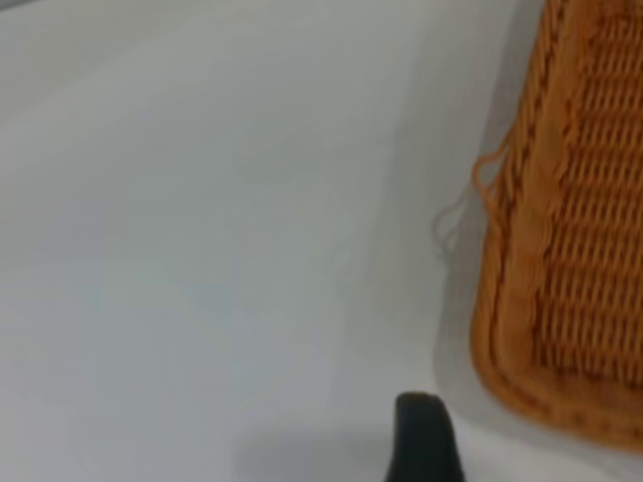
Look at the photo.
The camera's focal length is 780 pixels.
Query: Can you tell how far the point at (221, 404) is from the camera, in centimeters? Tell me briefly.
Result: The point at (221, 404) is at a depth of 45.2 centimeters.
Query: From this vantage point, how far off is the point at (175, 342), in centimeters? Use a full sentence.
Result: From the lens, the point at (175, 342) is about 46.6 centimeters away.
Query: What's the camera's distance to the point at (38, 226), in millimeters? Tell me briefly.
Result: The point at (38, 226) sits 495 millimeters from the camera.
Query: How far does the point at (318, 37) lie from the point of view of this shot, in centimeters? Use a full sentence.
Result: The point at (318, 37) has a depth from the camera of 52.4 centimeters.
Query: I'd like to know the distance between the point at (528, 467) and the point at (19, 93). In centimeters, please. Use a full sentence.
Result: The actual distance between the point at (528, 467) and the point at (19, 93) is close to 39.4 centimeters.
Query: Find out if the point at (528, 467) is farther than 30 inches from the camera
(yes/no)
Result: no
